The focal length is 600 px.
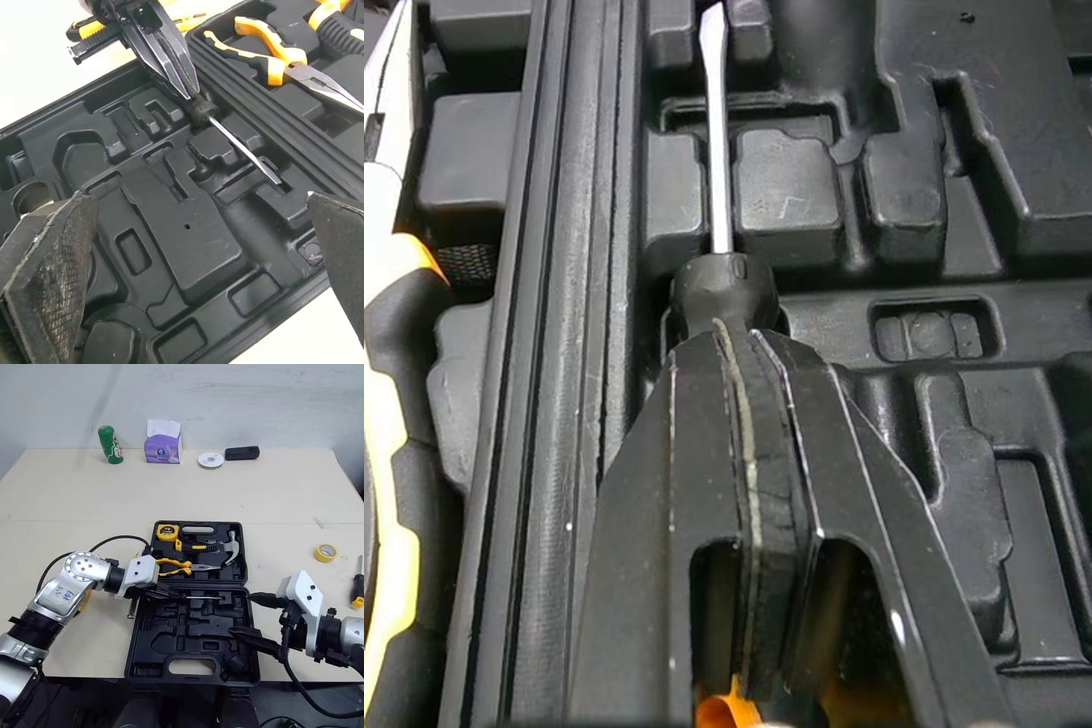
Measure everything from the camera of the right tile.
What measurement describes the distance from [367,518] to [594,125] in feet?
0.295

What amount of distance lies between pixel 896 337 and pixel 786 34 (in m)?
0.088

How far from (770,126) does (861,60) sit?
1.09 inches

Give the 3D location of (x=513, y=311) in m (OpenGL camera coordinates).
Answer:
(-0.040, 0.010, -0.111)

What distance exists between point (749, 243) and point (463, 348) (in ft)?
0.197

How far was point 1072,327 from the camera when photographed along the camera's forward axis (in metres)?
0.120

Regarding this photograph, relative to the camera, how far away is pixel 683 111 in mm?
146

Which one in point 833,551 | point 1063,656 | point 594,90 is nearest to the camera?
point 833,551

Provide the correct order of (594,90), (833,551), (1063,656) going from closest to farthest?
(833,551), (1063,656), (594,90)

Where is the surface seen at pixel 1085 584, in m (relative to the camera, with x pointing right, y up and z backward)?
(0.060, -0.037, -0.101)

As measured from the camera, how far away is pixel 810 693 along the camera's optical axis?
0.065 metres

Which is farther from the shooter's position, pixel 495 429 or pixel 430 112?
pixel 430 112

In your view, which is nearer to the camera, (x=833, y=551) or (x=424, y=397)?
(x=833, y=551)

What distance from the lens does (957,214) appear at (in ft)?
0.429

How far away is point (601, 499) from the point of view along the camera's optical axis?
0.061 m

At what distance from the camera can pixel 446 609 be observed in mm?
93

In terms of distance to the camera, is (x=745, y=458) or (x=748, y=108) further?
(x=748, y=108)

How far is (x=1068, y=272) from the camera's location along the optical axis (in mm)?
125

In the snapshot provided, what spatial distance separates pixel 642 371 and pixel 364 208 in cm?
7.0

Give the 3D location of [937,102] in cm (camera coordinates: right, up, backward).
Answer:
(4.9, 6.2, -14.2)

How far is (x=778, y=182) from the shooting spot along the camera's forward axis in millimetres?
128

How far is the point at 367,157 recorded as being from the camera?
5.07 inches
